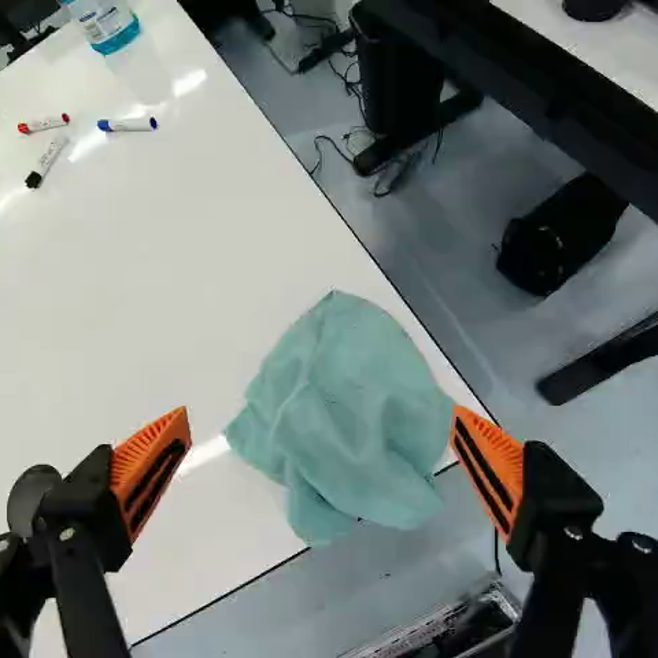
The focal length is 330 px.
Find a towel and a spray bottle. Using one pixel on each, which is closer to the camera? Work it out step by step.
Towel: pixel (344, 409), depth ≈ 27.5 cm
Spray bottle: pixel (103, 19), depth ≈ 60.5 cm
Depths: 27.5 < 60.5
Closer to the camera: towel
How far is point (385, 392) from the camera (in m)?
0.28
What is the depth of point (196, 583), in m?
0.30
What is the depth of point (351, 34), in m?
1.65
